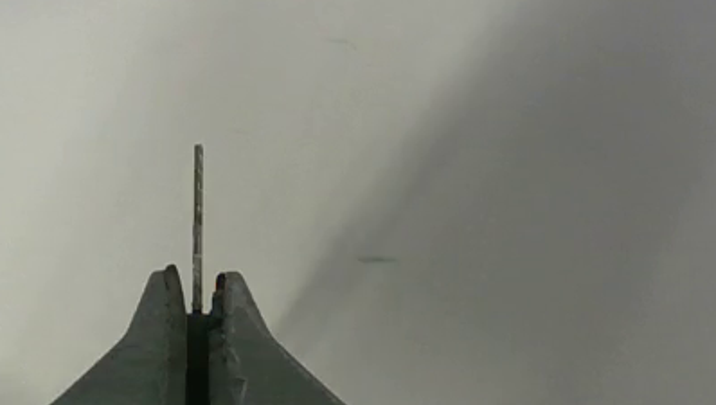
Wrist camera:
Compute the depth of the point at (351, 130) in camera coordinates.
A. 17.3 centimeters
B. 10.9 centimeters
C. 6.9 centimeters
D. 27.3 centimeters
D
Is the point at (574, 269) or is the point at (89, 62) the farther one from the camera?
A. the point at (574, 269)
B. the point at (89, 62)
B
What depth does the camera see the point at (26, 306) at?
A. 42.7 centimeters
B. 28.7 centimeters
B
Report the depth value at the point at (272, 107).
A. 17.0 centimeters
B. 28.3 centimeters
B
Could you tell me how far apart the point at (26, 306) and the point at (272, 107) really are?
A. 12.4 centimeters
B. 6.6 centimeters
A
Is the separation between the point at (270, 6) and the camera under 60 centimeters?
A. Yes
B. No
A
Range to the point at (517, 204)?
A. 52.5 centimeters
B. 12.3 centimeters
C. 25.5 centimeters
C
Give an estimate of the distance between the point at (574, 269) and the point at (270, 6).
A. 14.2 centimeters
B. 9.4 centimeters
A
